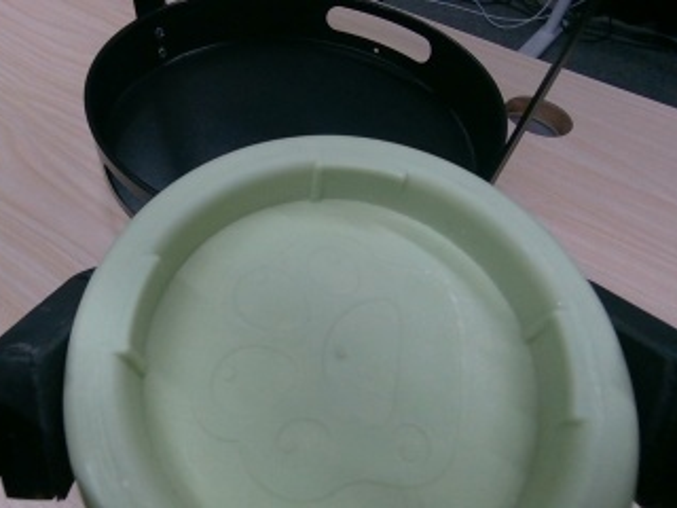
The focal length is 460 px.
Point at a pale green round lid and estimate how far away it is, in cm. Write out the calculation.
Location: (345, 350)
Edges: (77, 321), (608, 321)
Size in pixels = 608 − 77 = 531 px
Actual size ≈ 8.1 cm
Distance = focal length × actual size ÷ size in pixels = 460 × 8.1 ÷ 531 = 7.0 cm
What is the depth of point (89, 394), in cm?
6.3
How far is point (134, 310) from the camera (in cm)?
7.1
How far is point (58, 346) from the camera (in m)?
0.066
